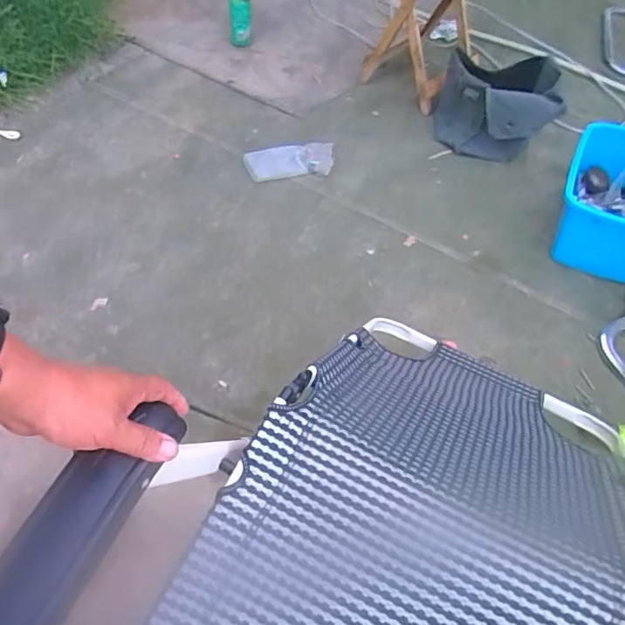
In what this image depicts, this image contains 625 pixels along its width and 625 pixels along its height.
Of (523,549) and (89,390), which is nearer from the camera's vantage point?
(89,390)

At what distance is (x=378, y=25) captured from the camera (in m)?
2.103

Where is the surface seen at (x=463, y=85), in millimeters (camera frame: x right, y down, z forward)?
(428, -640, 1533)

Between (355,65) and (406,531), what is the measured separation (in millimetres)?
1658

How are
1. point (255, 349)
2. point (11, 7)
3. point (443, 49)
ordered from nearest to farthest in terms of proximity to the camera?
1. point (255, 349)
2. point (11, 7)
3. point (443, 49)

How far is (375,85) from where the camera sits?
1.814 m

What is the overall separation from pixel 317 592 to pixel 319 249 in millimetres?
927

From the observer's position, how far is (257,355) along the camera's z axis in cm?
122.7

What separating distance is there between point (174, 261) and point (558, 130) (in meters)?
1.247

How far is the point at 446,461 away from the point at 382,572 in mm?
176

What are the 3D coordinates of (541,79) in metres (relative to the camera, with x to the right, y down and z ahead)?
(0.618, -0.627, 1.462)

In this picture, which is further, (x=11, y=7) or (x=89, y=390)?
(x=11, y=7)

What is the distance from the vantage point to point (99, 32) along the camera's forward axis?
1.792 metres

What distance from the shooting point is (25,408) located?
38.0cm

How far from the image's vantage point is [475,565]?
1.964 ft

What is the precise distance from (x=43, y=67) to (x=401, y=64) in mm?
1182

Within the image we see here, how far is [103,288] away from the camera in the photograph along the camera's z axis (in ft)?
4.311

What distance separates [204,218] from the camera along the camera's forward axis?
1.447 metres

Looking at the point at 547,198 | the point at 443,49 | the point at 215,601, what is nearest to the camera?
the point at 215,601

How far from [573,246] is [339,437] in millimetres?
960

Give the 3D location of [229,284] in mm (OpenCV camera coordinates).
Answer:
(-202, -69, 1314)

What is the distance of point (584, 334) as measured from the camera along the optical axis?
1.262m

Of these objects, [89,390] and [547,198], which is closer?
[89,390]
